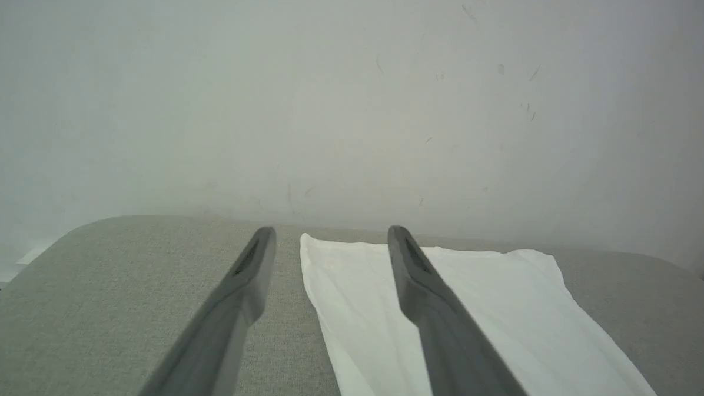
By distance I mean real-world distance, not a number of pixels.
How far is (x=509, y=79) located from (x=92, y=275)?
2.077ft

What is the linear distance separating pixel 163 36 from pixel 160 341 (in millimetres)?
398

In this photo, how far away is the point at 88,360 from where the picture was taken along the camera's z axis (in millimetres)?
213

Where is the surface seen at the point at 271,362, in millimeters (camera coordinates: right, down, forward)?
(-66, 134, 234)

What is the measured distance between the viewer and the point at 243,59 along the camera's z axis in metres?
0.420

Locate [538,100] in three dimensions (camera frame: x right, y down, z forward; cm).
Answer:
(32.5, -17.1, 50.8)

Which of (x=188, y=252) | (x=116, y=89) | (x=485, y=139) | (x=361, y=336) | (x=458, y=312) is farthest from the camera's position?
(x=485, y=139)

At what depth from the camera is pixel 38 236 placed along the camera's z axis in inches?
21.45

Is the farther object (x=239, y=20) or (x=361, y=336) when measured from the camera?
(x=239, y=20)

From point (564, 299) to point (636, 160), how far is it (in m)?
0.489

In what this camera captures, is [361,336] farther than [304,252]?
No

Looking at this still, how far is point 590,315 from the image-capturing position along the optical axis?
1.067 feet

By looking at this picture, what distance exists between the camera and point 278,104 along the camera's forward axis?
462mm

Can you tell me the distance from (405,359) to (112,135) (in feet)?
1.794

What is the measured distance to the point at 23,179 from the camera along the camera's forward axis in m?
0.477

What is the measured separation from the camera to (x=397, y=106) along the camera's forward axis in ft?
1.595

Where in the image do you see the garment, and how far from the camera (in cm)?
(497, 305), 31.6 cm

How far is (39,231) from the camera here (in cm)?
53.8
